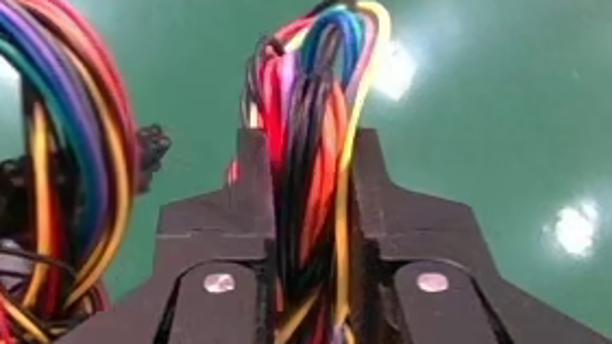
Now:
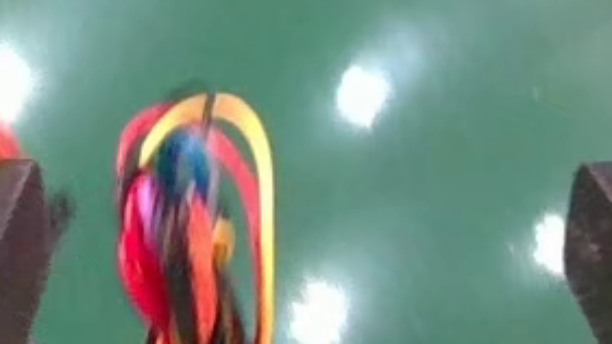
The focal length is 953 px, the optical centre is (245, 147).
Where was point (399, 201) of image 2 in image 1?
[433, 178]
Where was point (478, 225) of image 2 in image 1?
[510, 205]
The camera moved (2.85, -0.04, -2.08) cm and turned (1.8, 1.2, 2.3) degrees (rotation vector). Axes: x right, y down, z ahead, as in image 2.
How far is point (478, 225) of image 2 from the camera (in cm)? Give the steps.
Match in image 1: (510, 205)
Lens distortion: small
With the camera's turn undone = (510, 205) rotated by (-1.8, -1.2, -2.3) degrees = (492, 224)
Parallax in x = 492 - 478 = 14 px
Pixels from centre = 492 - 245 = 247 px
Depth = (focal length * move right - pixels from centre * move ahead) / parallax = (953 * 2.85 - 247 * (-2.08)) / 14 = (2716.05 - (-513.76)) / 14 = 3229.81 / 14 = 230.7 cm
